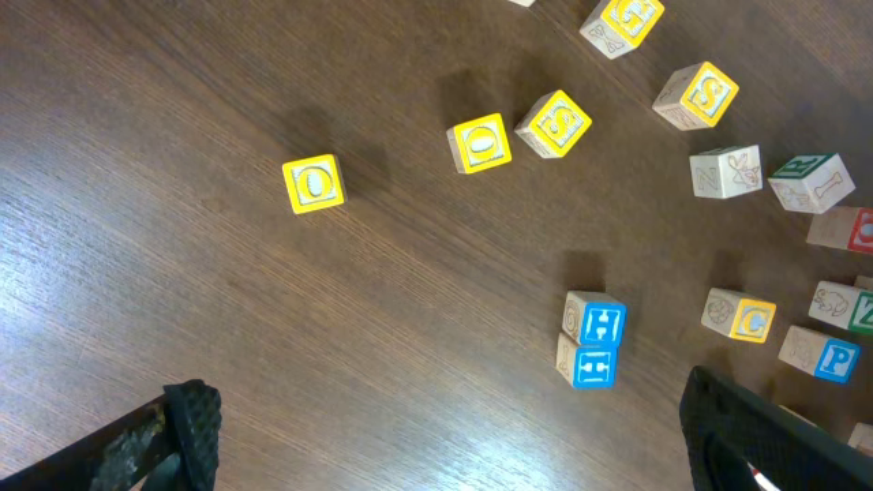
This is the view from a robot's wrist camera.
The wooden block located at <726, 168> within 60 cm of the fingers' ends?
yes
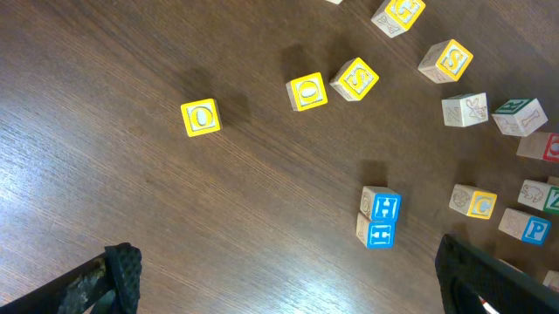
The wooden block located at <447, 59> within 59 cm of the fingers' ends?
yes
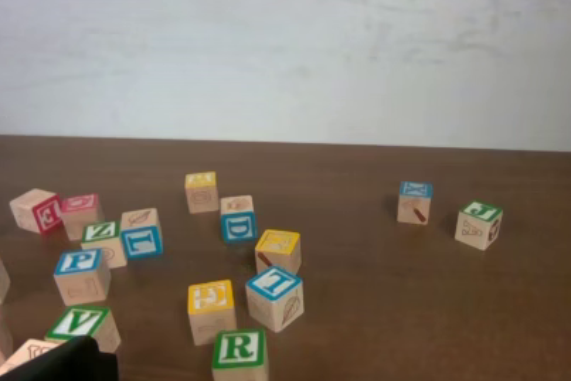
The wooden block located at <210, 296> within 40 cm of the fingers' ends?
yes
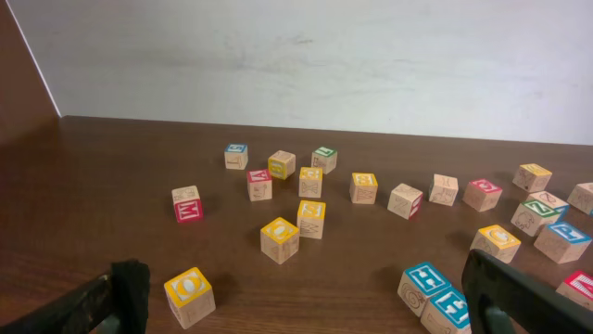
The wooden block located at <279, 236> within 12 cm of the fingers' ends?
no
